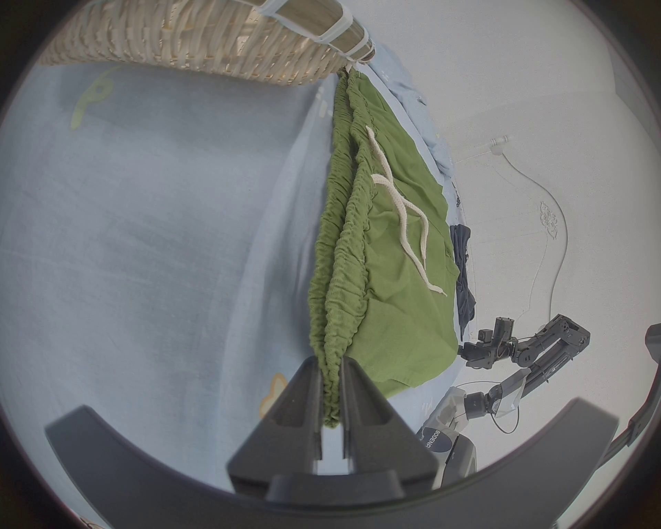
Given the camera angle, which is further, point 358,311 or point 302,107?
point 302,107

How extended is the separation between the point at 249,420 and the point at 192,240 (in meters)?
0.094

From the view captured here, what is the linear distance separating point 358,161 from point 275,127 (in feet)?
0.221

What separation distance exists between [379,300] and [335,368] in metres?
0.054

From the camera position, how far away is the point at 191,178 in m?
0.067

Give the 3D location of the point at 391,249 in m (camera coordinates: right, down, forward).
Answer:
(0.051, -0.013, 0.144)

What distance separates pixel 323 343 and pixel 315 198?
3.69 inches

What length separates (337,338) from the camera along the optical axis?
0.084 m

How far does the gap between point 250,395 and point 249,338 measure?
0.102 feet

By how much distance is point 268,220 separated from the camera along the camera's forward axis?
94mm

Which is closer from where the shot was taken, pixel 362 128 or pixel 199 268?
pixel 199 268

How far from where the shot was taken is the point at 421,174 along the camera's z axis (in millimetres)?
217

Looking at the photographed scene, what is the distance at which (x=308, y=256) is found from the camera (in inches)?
4.42

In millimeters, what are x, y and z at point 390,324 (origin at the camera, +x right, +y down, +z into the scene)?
(39, 39, 110)

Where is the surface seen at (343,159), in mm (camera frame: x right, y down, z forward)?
(11, -84, 130)

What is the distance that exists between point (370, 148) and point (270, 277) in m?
0.140

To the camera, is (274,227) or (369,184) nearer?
(274,227)

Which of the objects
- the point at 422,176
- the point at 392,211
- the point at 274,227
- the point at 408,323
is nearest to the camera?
the point at 274,227

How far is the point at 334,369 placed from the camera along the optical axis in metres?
0.075

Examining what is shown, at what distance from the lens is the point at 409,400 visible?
200 millimetres

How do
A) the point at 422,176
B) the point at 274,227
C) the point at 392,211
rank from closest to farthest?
the point at 274,227 → the point at 392,211 → the point at 422,176

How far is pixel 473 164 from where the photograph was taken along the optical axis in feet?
3.124

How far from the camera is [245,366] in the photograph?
0.075m
